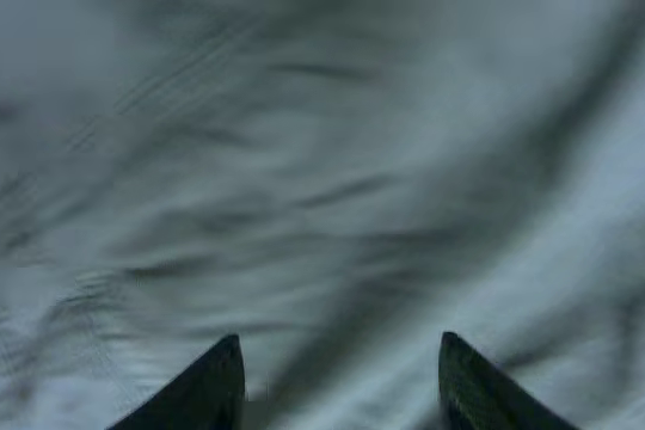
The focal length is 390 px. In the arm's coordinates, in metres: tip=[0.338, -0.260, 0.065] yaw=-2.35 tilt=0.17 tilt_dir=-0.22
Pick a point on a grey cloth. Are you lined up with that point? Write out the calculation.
Grey cloth: at (333, 178)
Spot straight below the gripper: (359, 243)
Offset right in the image ≈ -0.011 m
Offset up in the image ≈ 0.028 m
Image right, in the arm's axes = (cos(yaw), sin(yaw)) = (cos(-2.35), sin(-2.35)) = (-0.703, -0.711)
Image up, in the arm's axes = (-sin(yaw), cos(yaw)) = (0.711, -0.703)
Move = offset right × image right + offset up × image up = -0.011 × (-0.703, -0.711) + 0.028 × (0.711, -0.703) = (0.028, -0.012) m
Target = tip + move = (0.338, -0.260) + (0.028, -0.012) = (0.366, -0.272) m
Distance to move = √(0.028² + (-0.012)²) = 0.030 m
Lined up (within 0.02 m)? 0.030 ≥ 0.02, so no
